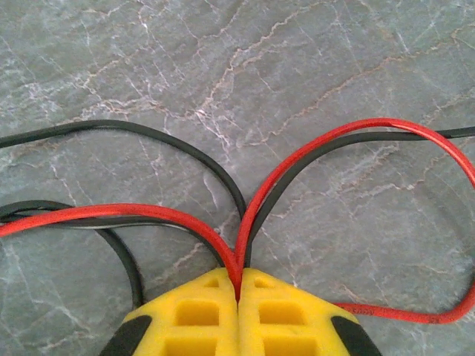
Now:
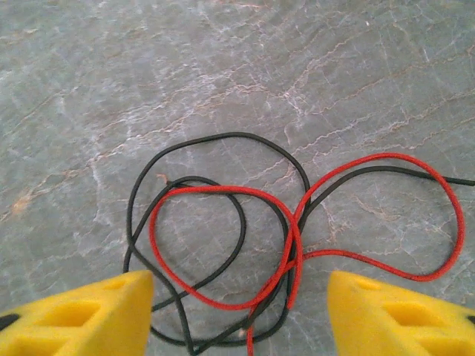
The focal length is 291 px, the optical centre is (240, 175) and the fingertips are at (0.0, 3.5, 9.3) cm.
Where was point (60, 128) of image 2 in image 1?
out of view
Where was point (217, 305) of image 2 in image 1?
out of view
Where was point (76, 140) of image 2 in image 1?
out of view
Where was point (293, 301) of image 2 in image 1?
out of view
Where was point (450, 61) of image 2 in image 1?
[434, 50]
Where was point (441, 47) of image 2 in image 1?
[420, 30]
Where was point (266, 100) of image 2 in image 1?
[164, 126]
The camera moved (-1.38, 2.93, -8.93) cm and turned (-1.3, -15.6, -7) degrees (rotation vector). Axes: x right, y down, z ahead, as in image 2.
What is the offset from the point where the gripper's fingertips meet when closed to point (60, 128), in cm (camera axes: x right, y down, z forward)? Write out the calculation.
Same point in image 1: out of view, so can't triangulate
Estimated depth ≈ 21.5 cm
Right of the camera ≈ -13.5 cm
Down from the camera ≈ -3.5 cm
Offset = (right, down, depth) - fingertips = (-13.5, -3.5, 21.5) - (0.0, 3.5, 9.3) = (-13.5, -7.0, 12.2) cm
Would closing now pinch that exact spot? no
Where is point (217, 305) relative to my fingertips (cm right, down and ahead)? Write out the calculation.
Same point in image 1: out of view, so can't triangulate
Estimated depth ≈ 17.0 cm
Right of the camera = (x - centre x) × depth / focal length = (217 - 240) × 17.0 / 291 = -1.3 cm
Down from the camera = (y - centre y) × depth / focal length = (305 - 175) × 17.0 / 291 = 7.6 cm
Offset = (right, down, depth) - fingertips = (-1.3, 7.6, 17.0) - (0.0, 3.5, 9.3) = (-1.3, 4.1, 7.7) cm
Would closing now pinch that exact spot? no
